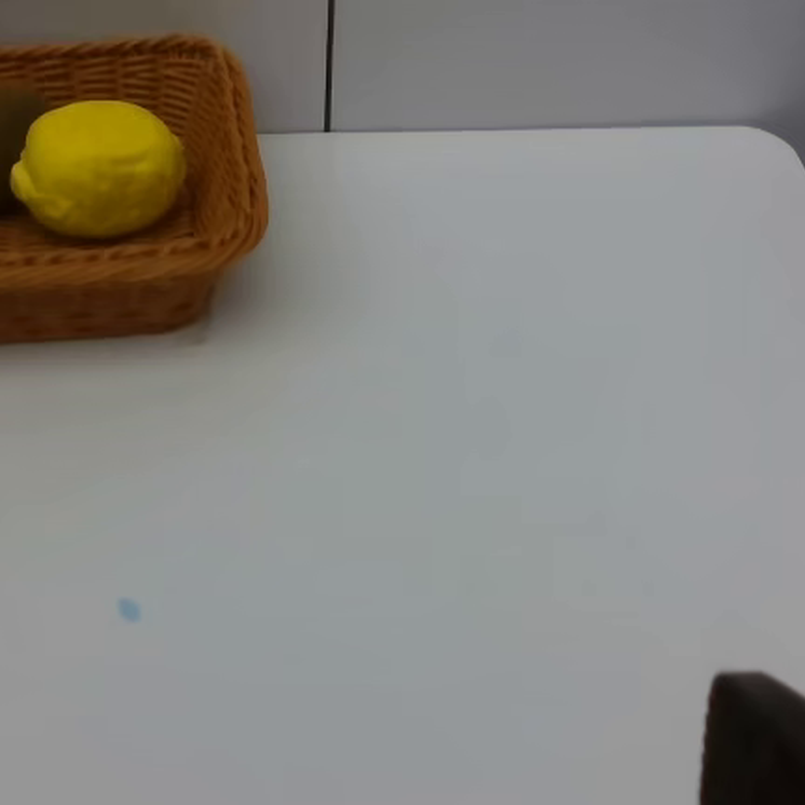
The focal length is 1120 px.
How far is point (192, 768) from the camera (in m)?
0.399
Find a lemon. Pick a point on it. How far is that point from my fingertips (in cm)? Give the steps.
Where the fingertips would meet: pixel (324, 744), depth: about 12.0 cm
Lemon: pixel (99, 172), depth: about 54.0 cm
Ahead = object depth - fingertip depth = 54.0 - 12.0 = 42.0 cm
Right of the fingertips: about -9.1 cm
Down from the fingertips: about -16.6 cm
Straight-line distance = sqrt(ahead^2 + right^2 + down^2) = sqrt(42.0^2 + (-9.1)^2 + (-16.6)^2) = 46.1 cm
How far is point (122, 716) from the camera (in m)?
0.413
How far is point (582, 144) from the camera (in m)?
0.666
